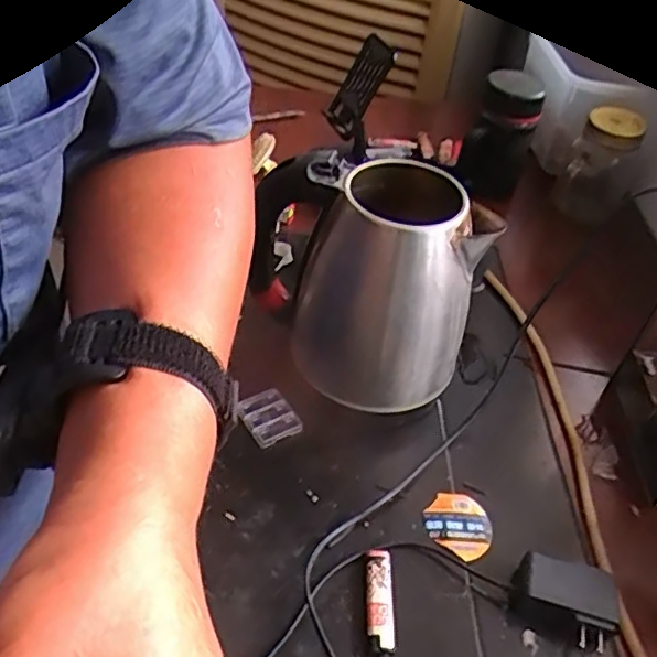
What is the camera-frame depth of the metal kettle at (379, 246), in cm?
57.3
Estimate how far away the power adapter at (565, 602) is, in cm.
49.5
